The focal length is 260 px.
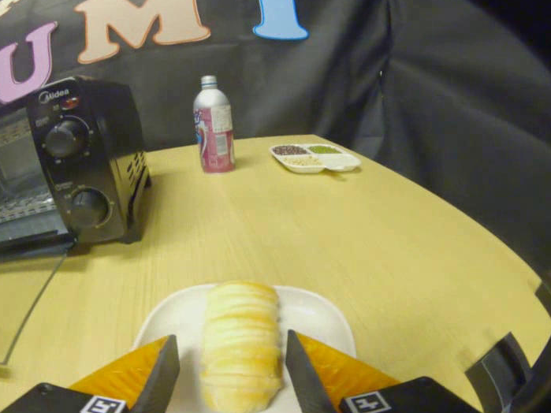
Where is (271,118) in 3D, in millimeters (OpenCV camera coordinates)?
(-4, -287, 696)

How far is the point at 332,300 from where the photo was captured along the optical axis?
189mm

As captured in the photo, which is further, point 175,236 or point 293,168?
point 293,168

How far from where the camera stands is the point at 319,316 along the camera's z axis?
0.528ft

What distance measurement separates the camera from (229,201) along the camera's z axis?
0.349 metres

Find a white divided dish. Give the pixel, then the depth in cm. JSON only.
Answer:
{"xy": [314, 157], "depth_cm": 47.1}

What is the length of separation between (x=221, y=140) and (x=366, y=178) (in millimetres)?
261

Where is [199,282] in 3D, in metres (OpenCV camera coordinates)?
(-0.065, 0.074, 0.204)

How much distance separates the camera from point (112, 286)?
185 mm

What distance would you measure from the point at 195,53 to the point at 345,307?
2.293 ft

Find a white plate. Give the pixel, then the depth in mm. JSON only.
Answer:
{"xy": [325, 316], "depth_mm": 159}

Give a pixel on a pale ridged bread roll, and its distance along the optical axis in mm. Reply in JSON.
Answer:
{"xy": [240, 345], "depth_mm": 119}

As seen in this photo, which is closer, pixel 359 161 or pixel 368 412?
pixel 368 412

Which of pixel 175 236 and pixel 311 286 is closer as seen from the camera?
pixel 311 286

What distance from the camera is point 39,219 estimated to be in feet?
0.707

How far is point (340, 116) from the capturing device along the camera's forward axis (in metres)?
0.749

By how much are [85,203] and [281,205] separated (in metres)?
0.233

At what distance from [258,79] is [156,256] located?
0.608 meters

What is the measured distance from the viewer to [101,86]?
18.1 centimetres

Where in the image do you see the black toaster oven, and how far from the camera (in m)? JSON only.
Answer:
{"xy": [42, 169], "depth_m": 0.160}

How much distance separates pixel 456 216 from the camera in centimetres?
33.6
